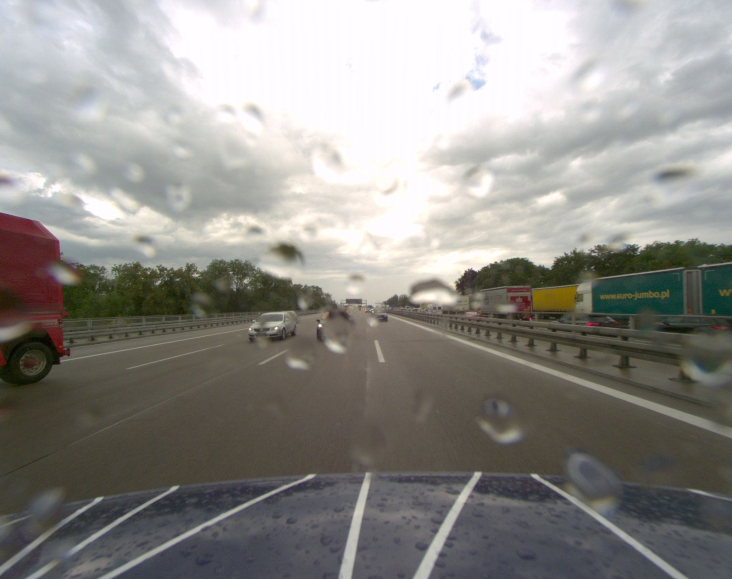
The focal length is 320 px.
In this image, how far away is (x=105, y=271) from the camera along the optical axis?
257ft

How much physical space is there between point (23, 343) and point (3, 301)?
3.30 ft

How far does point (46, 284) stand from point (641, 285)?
99.4 ft

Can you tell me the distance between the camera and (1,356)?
694 centimetres

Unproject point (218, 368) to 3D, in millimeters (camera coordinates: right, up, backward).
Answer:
(-4365, -2352, -9468)

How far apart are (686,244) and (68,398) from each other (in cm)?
8388

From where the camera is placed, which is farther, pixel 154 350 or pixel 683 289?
pixel 683 289

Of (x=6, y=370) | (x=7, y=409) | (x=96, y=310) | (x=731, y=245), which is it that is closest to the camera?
(x=7, y=409)

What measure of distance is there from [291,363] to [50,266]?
652 centimetres

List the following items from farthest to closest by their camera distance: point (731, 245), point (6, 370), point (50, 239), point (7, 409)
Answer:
point (731, 245) → point (50, 239) → point (6, 370) → point (7, 409)

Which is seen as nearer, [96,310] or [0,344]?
[0,344]

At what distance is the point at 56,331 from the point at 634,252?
89824mm

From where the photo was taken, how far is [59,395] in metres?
6.90

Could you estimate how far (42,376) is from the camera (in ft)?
25.7

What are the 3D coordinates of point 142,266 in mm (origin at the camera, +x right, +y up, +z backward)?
(-45309, 4457, -66601)

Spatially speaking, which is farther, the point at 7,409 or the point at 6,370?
the point at 6,370

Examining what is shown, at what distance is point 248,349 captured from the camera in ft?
45.1

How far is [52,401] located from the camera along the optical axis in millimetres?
6271

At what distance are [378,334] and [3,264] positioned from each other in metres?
15.4

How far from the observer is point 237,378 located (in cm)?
789

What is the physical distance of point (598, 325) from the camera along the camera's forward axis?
16.3 meters

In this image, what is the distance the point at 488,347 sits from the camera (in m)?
12.2

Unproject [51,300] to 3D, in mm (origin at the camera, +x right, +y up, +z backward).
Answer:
(-7852, -291, -8173)
